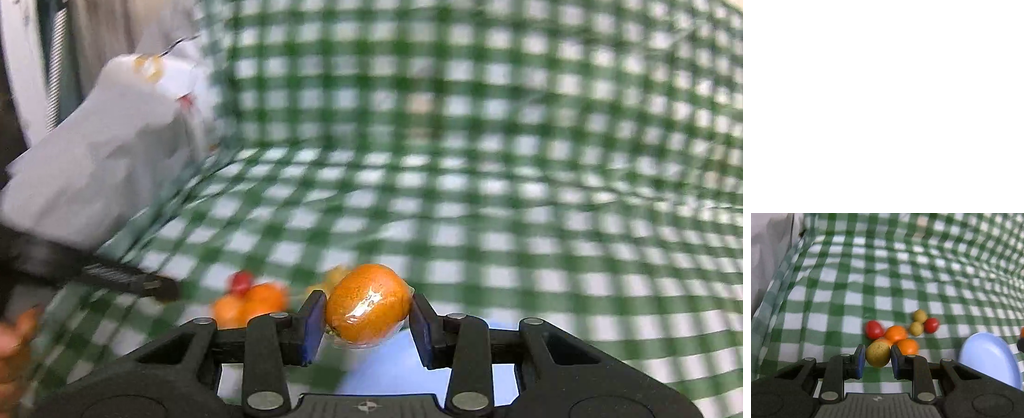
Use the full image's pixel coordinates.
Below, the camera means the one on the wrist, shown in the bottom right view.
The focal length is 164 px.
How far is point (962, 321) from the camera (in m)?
0.344
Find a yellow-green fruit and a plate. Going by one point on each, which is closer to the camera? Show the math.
Yellow-green fruit: pixel (878, 355), depth ~ 13.5 cm
Plate: pixel (991, 357), depth ~ 29.2 cm
Comparison: 13.5 < 29.2
Closer: yellow-green fruit
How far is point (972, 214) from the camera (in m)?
0.431
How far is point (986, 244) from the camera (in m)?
0.503
